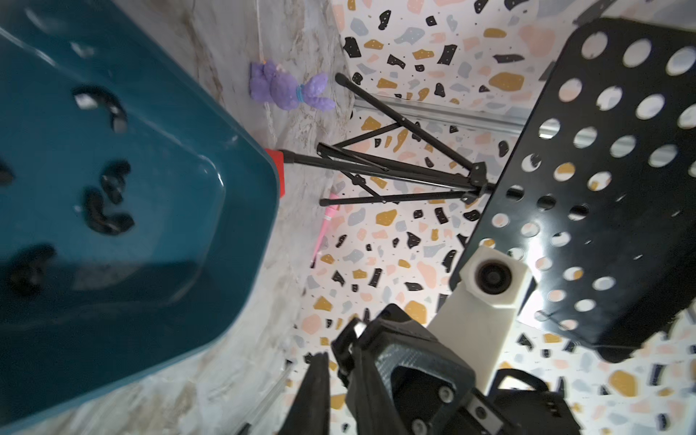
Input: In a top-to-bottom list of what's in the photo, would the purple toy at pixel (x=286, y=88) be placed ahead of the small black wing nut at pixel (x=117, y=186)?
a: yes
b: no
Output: a: yes
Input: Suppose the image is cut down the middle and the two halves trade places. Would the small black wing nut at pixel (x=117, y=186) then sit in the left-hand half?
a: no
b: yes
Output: a: no
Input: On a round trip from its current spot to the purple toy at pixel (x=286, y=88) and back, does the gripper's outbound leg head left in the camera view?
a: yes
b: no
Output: a: yes
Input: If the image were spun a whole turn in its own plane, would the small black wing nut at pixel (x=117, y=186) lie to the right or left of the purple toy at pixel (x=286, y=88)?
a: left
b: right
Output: a: left
